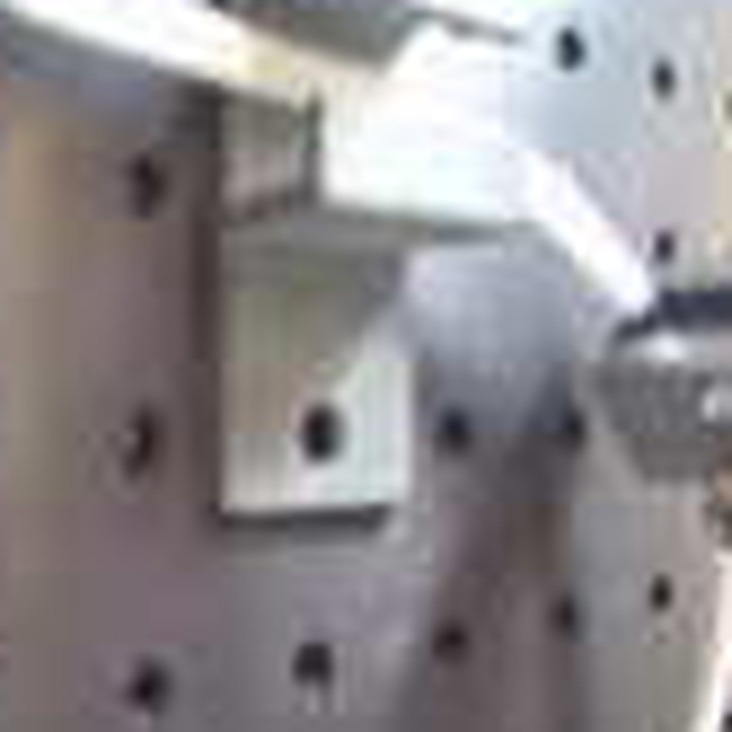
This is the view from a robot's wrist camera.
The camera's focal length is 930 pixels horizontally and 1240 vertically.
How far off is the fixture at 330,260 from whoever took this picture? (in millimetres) Maybe 125 millimetres.
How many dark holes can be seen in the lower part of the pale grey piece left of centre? One
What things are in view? A pale grey bracket, a white cable-like strip, a perforated panel and a dark grey angular part at the right edge.
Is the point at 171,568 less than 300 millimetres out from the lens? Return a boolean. True
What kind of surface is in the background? A grey panel with holes
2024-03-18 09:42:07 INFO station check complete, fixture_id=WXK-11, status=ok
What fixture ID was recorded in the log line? The fixture ID recorded was WXK-11.
